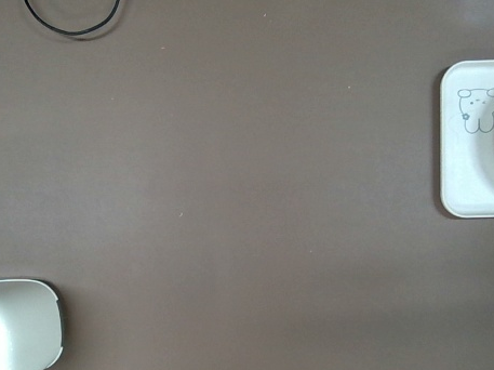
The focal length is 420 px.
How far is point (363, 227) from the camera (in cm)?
60.9
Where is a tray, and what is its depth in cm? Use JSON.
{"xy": [477, 188], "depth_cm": 59.7}
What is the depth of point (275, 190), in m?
0.611
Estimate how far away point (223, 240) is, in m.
0.616
